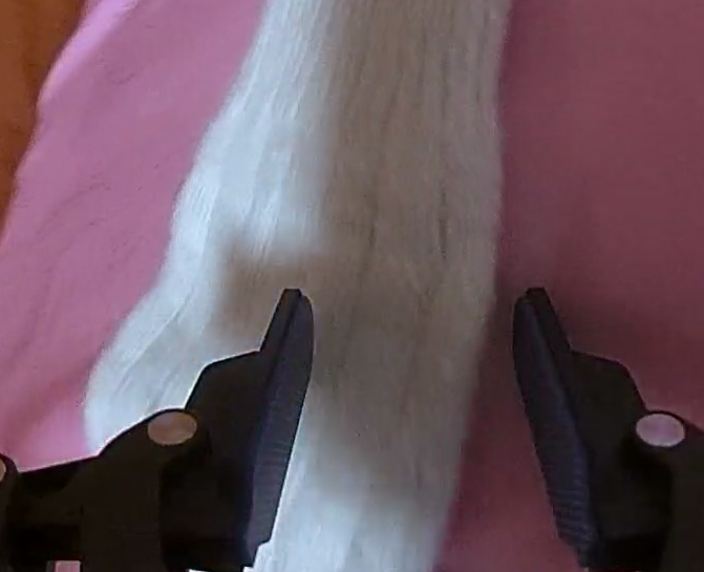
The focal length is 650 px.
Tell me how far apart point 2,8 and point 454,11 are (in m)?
0.372

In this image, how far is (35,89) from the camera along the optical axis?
1.335ft

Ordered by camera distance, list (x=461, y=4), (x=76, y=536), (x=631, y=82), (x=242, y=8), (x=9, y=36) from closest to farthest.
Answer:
(x=76, y=536)
(x=631, y=82)
(x=461, y=4)
(x=242, y=8)
(x=9, y=36)

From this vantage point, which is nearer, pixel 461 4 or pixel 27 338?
pixel 461 4

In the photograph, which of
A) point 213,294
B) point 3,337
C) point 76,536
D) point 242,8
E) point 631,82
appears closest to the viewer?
point 76,536

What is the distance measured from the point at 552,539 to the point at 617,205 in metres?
0.058

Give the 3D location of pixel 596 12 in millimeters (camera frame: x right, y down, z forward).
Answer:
(47, -52, 110)

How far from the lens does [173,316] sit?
0.169 m

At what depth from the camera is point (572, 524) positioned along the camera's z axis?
7.8 cm

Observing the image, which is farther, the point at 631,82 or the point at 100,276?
the point at 100,276

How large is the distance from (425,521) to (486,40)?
0.316 feet

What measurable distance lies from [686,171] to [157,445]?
0.295 feet

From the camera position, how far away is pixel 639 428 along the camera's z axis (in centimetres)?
7.7

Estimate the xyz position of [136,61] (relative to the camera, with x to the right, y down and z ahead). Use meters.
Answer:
(-0.094, -0.092, 0.255)

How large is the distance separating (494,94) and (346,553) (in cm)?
9.8

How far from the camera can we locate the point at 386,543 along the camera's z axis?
0.394 ft

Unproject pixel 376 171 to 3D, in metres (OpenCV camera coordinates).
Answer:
(0.005, -0.024, 0.137)

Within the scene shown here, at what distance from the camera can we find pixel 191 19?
0.739 ft

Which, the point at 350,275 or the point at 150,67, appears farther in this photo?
the point at 150,67

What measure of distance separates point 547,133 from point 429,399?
0.054 metres

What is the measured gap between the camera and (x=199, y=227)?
6.66 inches

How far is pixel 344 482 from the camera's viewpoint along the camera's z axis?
12.8 cm

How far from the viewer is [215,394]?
0.311 feet
